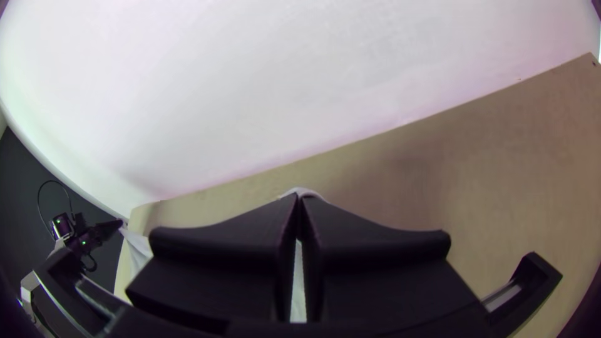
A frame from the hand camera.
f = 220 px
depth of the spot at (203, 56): 17 centimetres.
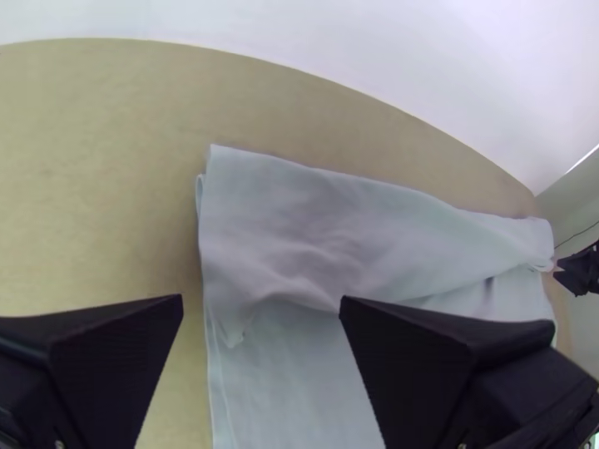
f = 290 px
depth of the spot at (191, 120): 21 centimetres.
